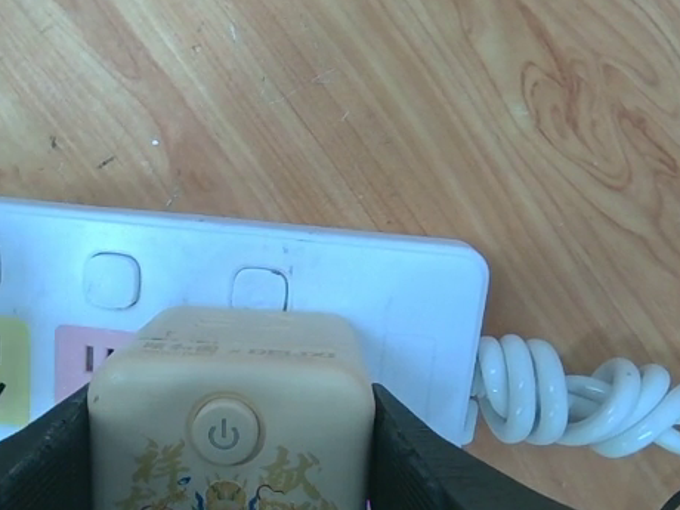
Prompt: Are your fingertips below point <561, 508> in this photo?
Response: no

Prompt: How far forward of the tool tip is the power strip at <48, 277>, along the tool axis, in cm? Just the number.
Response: 4.4

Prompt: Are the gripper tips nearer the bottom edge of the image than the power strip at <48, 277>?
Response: yes

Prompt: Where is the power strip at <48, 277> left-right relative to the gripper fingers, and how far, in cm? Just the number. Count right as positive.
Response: -5.5

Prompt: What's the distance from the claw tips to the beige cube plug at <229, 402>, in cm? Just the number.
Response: 3.0

